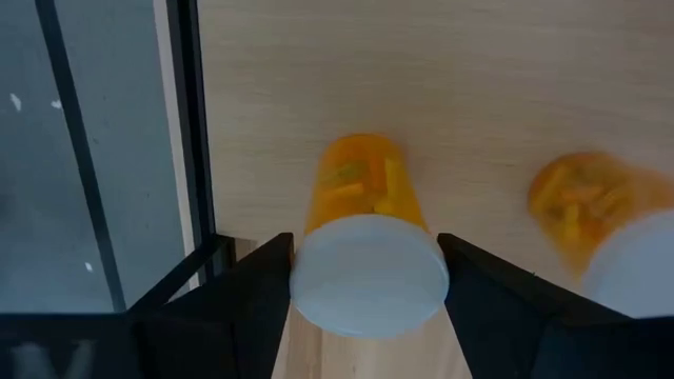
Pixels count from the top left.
- camera proximity the spot at (x=456, y=96) vs the spot at (x=115, y=166): spot at (x=456, y=96)
- camera proximity the spot at (x=214, y=99) vs the spot at (x=371, y=308): spot at (x=371, y=308)
- camera proximity the spot at (x=461, y=327) vs the spot at (x=282, y=199): spot at (x=461, y=327)
- the spot at (x=105, y=32) z distance from camera (inches): 30.1
- distance the spot at (x=461, y=327) to the spot at (x=214, y=99) (inches): 5.2
- true distance the spot at (x=456, y=96) to the spot at (x=105, y=32) (inches): 36.0
